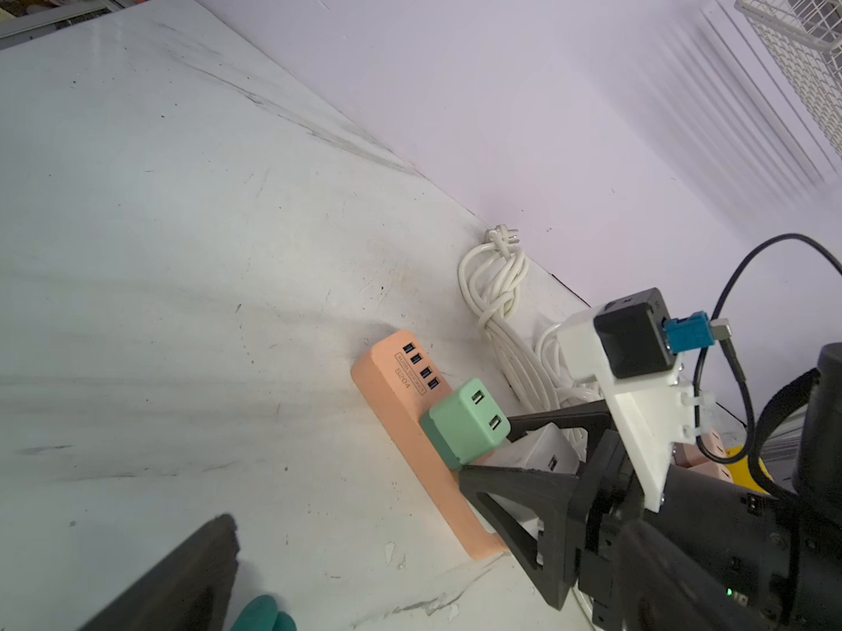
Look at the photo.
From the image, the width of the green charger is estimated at 0.050 m.
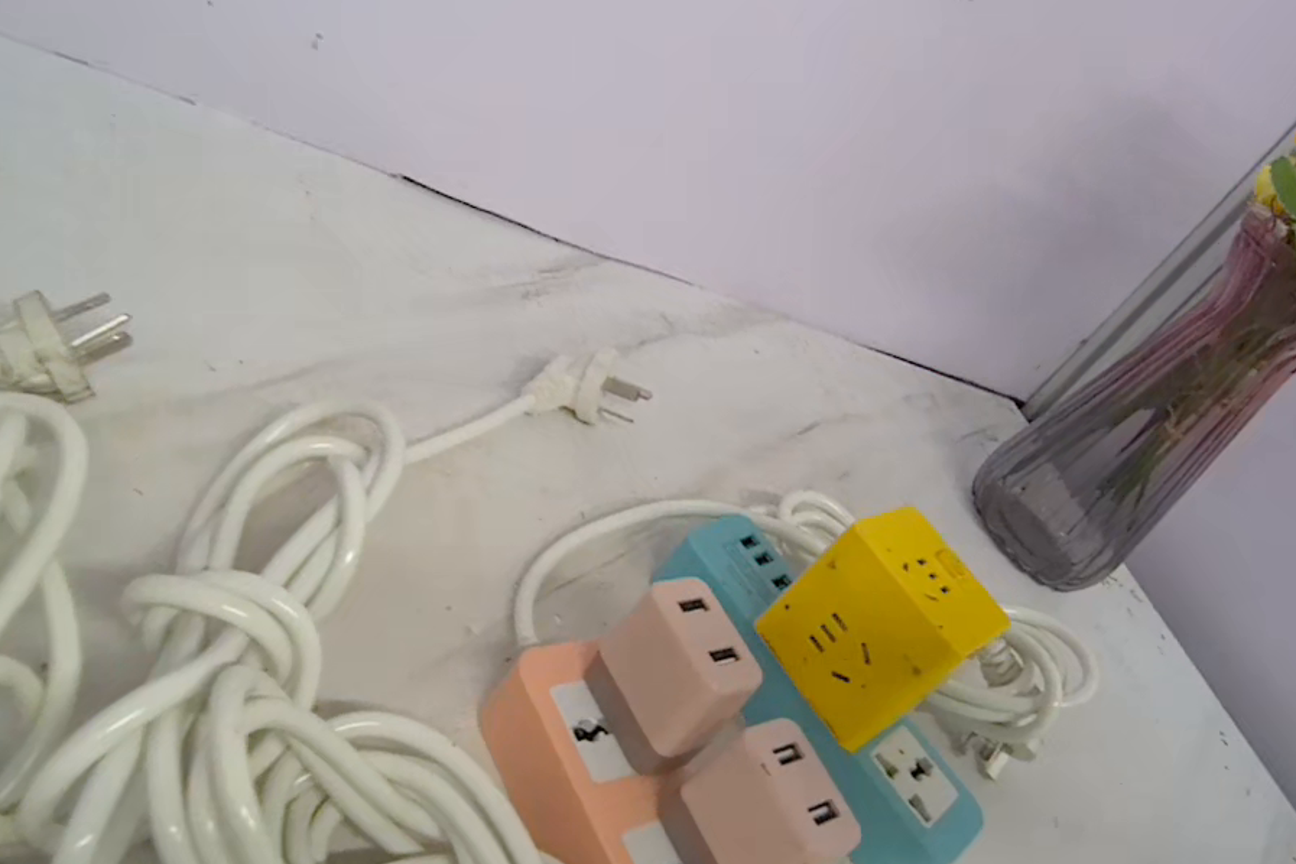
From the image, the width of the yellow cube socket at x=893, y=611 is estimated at 0.078 m.
